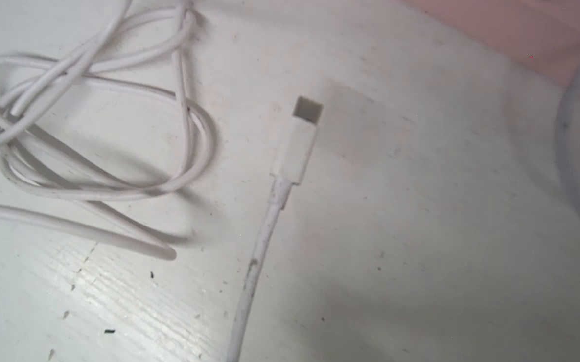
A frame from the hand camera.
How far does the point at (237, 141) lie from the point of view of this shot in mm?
Close to 142 millimetres.
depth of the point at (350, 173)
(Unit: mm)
144 millimetres.
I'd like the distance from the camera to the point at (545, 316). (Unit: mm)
Estimated at 143 millimetres.
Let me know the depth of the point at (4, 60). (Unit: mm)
Its depth is about 138 millimetres.
